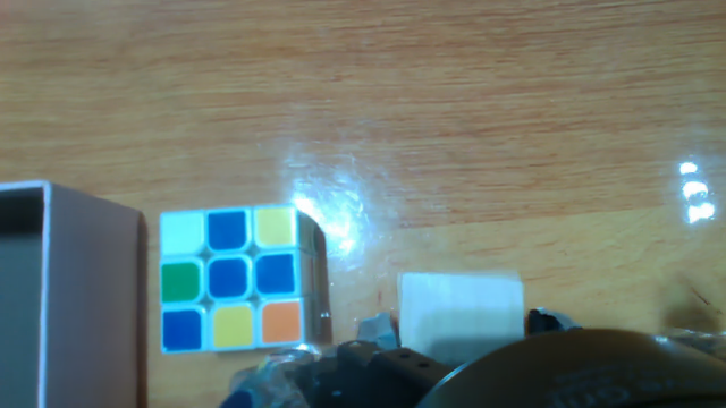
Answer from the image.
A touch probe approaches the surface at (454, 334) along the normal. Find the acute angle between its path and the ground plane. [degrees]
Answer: 83 degrees
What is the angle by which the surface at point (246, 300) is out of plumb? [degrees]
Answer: 89 degrees
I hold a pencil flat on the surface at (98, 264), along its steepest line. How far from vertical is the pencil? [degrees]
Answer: 2 degrees
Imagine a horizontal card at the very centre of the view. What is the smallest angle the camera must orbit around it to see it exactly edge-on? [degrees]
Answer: 81 degrees
